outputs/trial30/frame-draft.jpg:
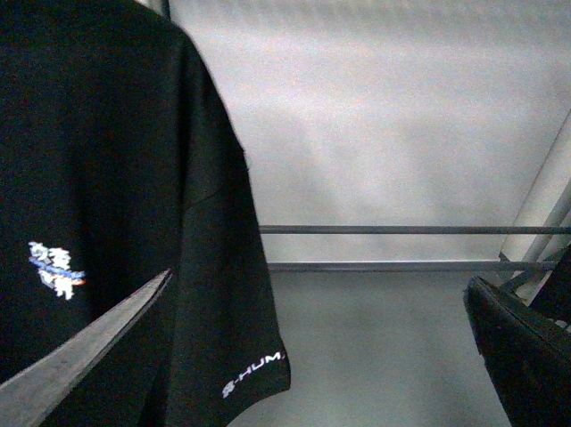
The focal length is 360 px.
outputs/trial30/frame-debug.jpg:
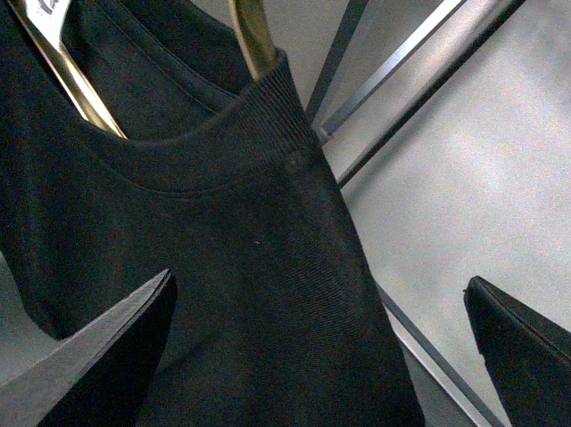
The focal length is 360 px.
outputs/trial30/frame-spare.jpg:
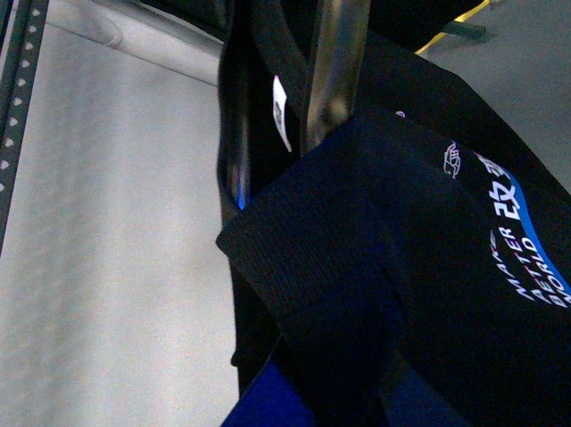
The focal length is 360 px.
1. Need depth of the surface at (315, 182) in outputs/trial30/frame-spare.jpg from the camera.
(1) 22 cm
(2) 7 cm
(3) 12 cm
(2)
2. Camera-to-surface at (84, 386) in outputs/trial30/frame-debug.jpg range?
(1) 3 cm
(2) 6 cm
(2)
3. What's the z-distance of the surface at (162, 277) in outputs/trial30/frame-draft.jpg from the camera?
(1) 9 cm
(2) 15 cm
(1)
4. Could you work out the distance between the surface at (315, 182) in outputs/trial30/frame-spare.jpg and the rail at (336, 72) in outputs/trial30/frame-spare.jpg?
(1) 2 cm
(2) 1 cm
(1)
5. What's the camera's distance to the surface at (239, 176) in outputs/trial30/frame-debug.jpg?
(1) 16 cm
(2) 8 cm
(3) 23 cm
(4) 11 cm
(4)
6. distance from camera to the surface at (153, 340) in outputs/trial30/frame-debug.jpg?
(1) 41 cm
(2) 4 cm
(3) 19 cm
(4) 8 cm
(4)
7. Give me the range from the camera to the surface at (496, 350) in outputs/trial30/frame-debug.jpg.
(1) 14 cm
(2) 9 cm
(2)
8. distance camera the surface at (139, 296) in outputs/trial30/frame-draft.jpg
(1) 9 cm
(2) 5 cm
(1)
